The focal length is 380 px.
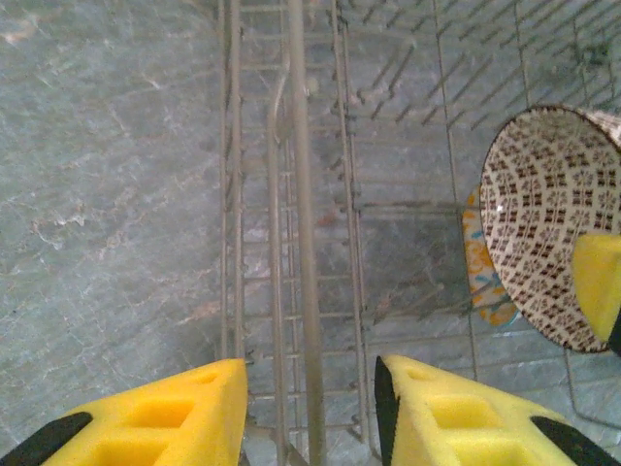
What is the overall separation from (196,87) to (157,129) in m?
0.055

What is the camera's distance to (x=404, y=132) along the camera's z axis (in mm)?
410

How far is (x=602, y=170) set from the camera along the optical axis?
0.578 feet

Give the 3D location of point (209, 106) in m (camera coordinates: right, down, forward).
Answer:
(-0.090, -0.119, 0.354)

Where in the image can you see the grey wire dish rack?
[291,194]

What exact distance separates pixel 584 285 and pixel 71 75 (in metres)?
0.389

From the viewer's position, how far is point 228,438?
0.252 ft

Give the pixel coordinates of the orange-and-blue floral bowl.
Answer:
(480, 272)

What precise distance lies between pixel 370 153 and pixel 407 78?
0.108 meters

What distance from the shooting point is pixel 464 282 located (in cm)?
39.7

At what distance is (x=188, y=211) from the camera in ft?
1.088

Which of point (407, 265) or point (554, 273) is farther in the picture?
point (407, 265)

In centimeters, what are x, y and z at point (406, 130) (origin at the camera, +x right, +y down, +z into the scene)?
(10.8, -11.2, 41.2)

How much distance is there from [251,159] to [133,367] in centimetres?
20.2

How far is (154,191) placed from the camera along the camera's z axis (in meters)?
0.327

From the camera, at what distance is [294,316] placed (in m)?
0.336

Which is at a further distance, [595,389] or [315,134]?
[595,389]

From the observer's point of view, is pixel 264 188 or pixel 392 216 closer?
pixel 264 188

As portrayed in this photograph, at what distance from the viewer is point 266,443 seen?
12.45 inches
